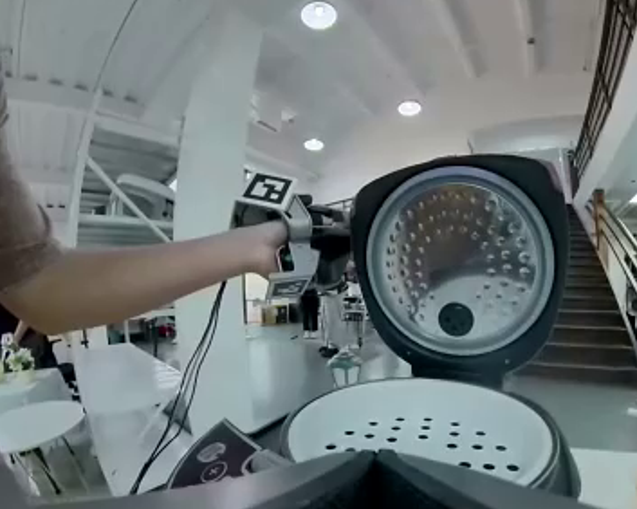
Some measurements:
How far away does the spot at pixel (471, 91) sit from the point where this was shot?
592.5 cm, roughly.
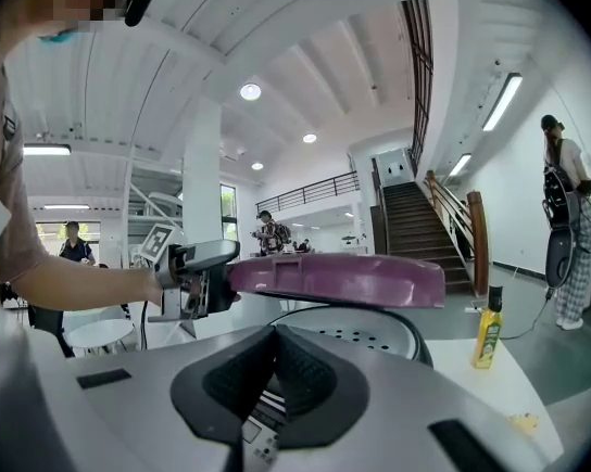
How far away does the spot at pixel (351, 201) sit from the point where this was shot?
619.4 cm, roughly.
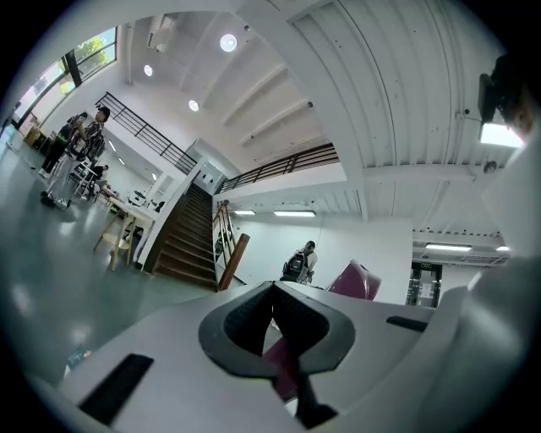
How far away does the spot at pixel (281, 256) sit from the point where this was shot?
326.4 cm, roughly.
